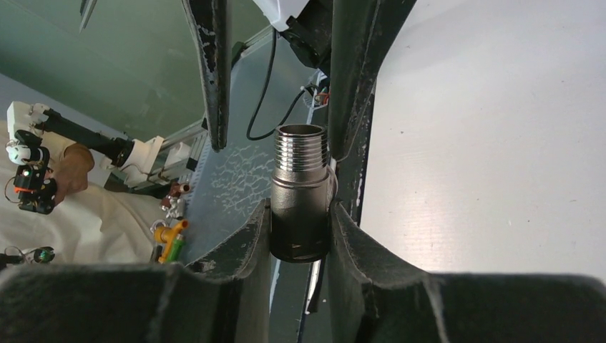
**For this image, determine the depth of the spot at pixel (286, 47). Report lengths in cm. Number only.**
74.0

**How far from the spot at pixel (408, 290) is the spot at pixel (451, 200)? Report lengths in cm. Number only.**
31.4

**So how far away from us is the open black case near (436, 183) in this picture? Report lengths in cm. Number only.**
No open black case in view

